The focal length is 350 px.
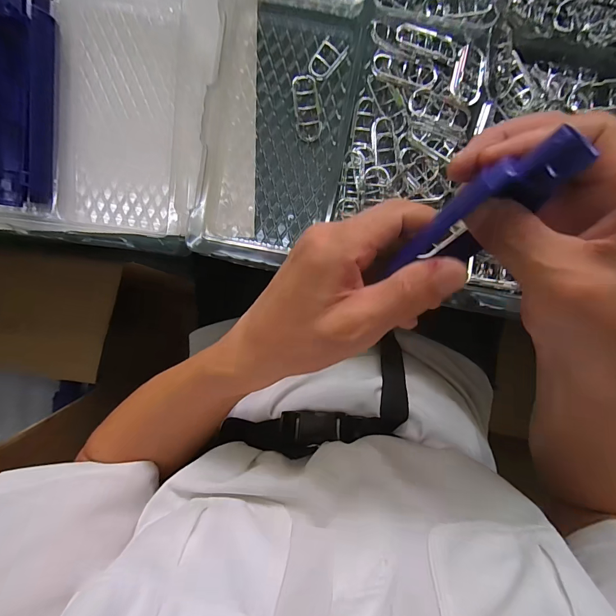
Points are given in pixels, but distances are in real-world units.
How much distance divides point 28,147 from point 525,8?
0.42 m

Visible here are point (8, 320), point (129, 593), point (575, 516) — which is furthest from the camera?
point (8, 320)

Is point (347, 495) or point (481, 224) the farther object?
point (347, 495)

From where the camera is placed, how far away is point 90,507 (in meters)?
0.25

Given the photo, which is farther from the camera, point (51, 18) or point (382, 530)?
point (51, 18)

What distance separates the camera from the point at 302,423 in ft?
1.04

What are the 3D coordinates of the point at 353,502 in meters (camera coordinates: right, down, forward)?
(0.033, 0.142, 0.257)

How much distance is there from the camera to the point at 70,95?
321mm

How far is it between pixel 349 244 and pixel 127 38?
297 millimetres

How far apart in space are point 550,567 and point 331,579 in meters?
0.12

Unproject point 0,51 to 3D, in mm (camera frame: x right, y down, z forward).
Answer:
(-256, -214, 293)

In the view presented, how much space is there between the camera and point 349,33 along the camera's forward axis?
0.30m

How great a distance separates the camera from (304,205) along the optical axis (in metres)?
0.32

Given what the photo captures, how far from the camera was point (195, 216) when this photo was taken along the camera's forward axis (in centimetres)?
30.2

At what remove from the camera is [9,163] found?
1.007 ft

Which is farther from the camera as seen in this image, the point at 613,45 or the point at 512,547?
the point at 613,45

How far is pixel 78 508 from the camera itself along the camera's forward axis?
0.25 meters

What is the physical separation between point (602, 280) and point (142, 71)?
14.58 inches

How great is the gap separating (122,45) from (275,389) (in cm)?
33.7

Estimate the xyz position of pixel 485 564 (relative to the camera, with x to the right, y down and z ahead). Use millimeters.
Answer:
(106, 154, 211)

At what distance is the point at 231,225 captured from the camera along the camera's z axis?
1.066 ft

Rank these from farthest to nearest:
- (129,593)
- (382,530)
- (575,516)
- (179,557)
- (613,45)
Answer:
(575,516), (613,45), (382,530), (179,557), (129,593)

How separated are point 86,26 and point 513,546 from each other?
515 millimetres
